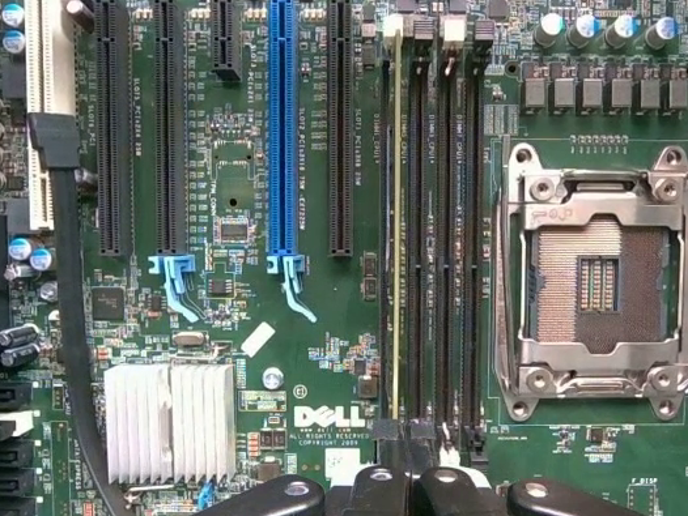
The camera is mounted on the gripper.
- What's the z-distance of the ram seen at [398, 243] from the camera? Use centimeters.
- about 18.7 cm
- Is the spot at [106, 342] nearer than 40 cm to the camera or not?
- yes
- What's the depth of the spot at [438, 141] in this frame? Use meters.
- about 0.189 m
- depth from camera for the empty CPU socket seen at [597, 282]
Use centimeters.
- about 18.6 cm
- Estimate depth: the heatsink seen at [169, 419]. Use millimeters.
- about 189 mm
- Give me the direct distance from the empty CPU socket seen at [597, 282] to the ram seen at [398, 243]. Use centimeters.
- about 7.6 cm
